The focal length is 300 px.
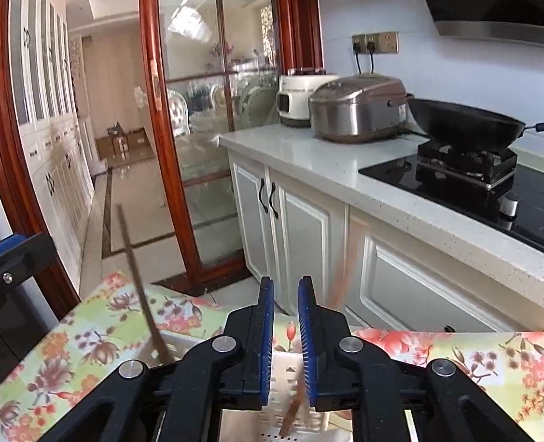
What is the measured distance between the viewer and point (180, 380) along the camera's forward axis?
0.218 feet

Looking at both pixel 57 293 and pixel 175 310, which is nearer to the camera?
pixel 175 310

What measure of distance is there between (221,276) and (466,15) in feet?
5.381

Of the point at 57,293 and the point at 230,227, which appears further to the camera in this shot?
the point at 230,227

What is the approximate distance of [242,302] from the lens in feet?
4.882

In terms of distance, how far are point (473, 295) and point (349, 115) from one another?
0.638 metres

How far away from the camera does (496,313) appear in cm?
36.8

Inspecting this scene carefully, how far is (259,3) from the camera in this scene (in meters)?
1.228

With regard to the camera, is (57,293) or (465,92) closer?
(465,92)

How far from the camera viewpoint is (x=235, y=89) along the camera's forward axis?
4.511 feet

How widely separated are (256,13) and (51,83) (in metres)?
1.823

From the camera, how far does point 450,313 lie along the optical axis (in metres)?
0.465

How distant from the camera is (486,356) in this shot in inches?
11.38

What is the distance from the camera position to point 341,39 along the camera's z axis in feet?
3.910

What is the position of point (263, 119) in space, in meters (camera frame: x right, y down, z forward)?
(-0.046, -0.542, 1.531)

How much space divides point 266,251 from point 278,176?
403 millimetres

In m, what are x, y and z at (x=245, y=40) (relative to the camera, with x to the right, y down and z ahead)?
(-0.140, -0.902, 1.293)

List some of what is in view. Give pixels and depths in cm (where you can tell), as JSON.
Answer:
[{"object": "rice cooker", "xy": [357, 109], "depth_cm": 84.2}, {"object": "sliding glass door", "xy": [208, 112]}, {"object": "wok", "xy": [463, 126], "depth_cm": 49.9}, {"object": "brown chopstick", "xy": [341, 282]}, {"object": "white counter", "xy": [329, 156], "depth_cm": 81.1}]
